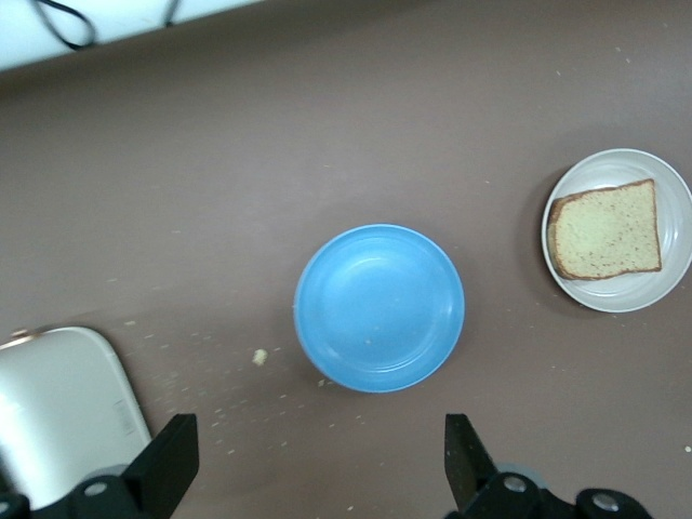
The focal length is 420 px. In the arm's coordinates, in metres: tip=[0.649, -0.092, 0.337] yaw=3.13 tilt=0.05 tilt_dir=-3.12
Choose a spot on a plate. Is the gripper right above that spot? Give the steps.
Plate: pixel (378, 308)
Where the gripper would land: (326, 293)
Offset right in the picture ≈ 0.062 m
Offset up in the picture ≈ -0.021 m
Picture right, in the arm's axes = (cos(yaw), sin(yaw)) = (cos(3.13), sin(3.13)) = (-1.000, 0.012)
Picture up, in the arm's axes = (-sin(yaw), cos(yaw)) = (-0.012, -1.000)
Move = offset right * picture right + offset up * picture up = 0.062 * (-1.000, 0.012) + (-0.021) * (-0.012, -1.000) = (-0.062, 0.022) m
Goal = tip + move = (0.649, -0.092) + (-0.062, 0.022) = (0.587, -0.070) m
Distance to move = sqrt((-0.062)^2 + 0.022^2) = 0.066 m
Lined up (within 0.02 m)? 0.066 >= 0.02, so no
